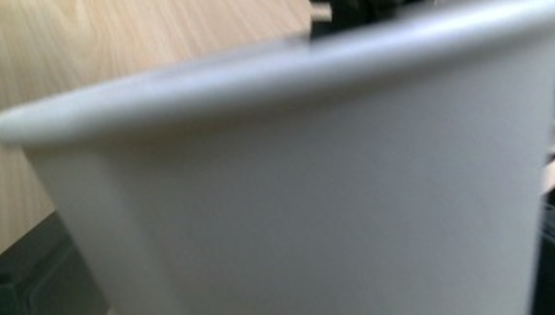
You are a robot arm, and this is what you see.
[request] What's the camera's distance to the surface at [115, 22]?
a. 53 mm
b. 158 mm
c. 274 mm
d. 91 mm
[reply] c.
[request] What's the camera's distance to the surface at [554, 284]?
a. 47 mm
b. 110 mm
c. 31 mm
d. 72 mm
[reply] d.
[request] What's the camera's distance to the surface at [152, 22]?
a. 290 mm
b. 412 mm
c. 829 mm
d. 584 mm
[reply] a.
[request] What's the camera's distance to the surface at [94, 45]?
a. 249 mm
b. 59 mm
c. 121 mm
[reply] a.
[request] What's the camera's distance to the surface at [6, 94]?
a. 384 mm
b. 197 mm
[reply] b.
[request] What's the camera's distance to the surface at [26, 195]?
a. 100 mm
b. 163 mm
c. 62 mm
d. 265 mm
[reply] b.
